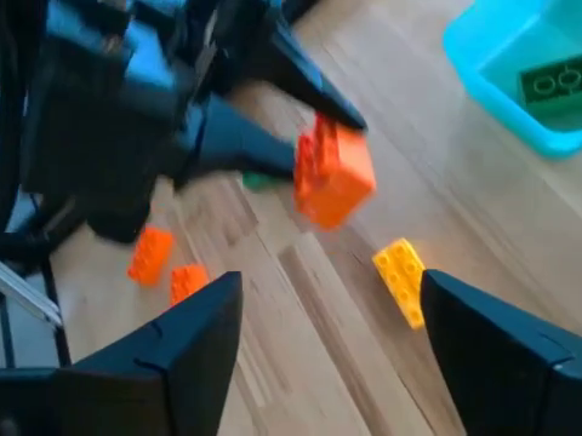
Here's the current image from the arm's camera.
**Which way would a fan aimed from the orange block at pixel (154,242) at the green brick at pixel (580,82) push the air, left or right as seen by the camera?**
right

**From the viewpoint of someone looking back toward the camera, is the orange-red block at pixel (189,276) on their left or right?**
right

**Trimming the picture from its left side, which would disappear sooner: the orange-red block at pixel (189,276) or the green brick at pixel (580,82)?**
the orange-red block

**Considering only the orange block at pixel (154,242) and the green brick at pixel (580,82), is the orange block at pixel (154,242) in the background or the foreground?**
the background

